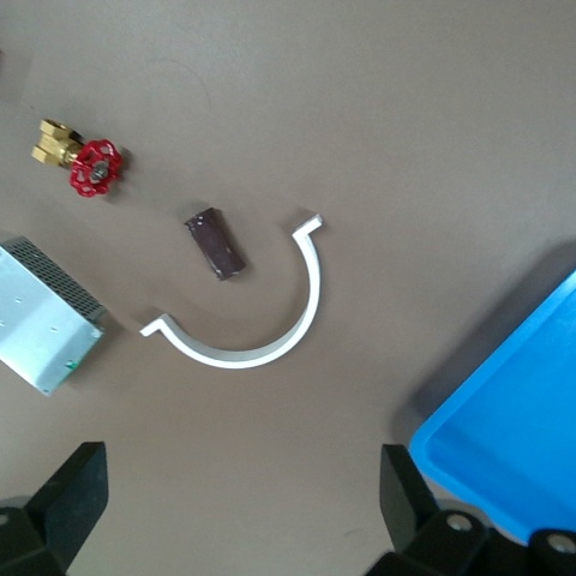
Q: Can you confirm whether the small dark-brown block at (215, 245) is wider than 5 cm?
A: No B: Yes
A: A
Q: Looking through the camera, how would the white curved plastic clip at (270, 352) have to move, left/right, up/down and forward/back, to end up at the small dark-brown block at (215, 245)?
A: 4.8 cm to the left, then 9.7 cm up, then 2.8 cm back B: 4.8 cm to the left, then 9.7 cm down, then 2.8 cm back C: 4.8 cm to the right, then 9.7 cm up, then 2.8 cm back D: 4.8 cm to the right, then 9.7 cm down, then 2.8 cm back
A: A
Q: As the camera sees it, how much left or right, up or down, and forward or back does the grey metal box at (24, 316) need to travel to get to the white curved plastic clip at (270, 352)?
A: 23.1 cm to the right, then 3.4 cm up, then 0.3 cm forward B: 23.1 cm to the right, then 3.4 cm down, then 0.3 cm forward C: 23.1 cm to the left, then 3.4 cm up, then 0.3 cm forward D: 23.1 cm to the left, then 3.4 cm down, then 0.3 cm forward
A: B
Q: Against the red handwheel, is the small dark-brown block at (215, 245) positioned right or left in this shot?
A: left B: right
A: B
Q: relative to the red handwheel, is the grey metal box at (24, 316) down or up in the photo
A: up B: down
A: B
